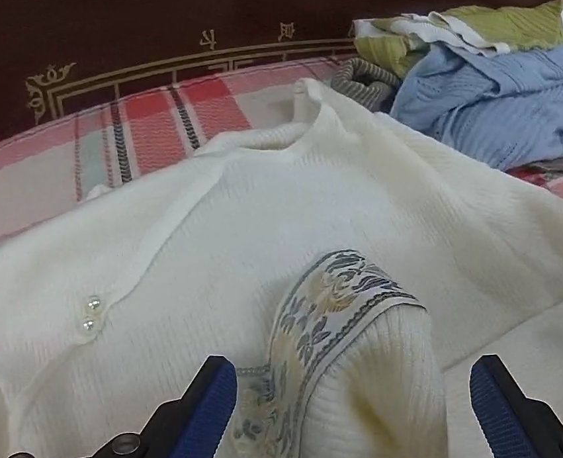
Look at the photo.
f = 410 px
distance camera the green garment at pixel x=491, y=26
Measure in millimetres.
324 millimeters.

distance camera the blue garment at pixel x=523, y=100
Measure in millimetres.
262 millimeters.

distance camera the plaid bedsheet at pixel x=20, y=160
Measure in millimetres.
249 millimeters.

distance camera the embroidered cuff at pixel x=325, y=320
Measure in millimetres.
121 millimeters.

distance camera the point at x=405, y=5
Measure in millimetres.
356 millimeters.

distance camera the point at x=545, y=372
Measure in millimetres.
156 millimeters.

